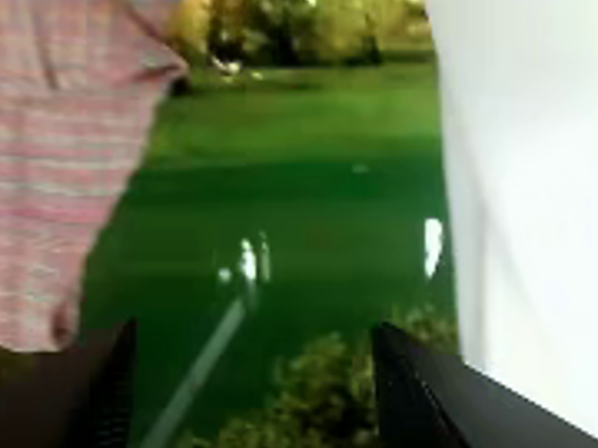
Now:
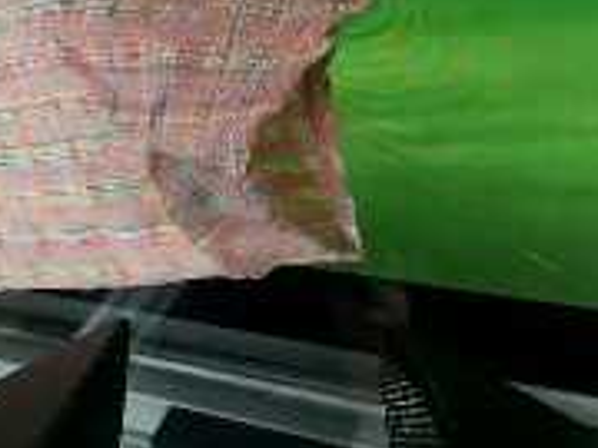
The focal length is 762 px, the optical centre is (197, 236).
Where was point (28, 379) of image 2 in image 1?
on the gripper
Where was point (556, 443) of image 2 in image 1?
on the gripper
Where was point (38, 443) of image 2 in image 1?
on the gripper
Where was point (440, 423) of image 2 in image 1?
on the gripper
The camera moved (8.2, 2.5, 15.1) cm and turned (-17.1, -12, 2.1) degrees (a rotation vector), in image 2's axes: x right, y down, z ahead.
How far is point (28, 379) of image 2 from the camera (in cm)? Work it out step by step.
In image 1: it moves with the camera, so can't triangulate
Depth by eye ~ 13.6 cm
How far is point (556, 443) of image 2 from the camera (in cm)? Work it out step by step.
In image 1: it moves with the camera, so can't triangulate
Depth by eye ~ 11.3 cm
